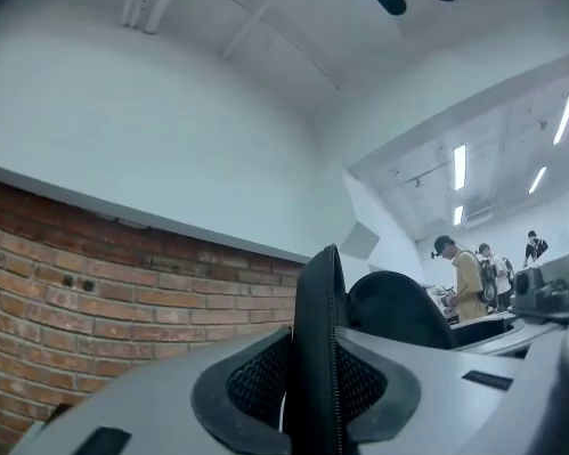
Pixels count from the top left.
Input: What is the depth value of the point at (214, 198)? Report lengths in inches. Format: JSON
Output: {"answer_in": 25.8}
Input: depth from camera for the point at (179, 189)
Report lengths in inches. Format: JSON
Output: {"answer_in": 22.4}
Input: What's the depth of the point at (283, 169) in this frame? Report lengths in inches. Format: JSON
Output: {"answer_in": 41.9}
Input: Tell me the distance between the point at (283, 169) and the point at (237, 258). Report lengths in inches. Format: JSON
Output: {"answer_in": 24.6}
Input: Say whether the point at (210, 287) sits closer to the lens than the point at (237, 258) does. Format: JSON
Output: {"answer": true}
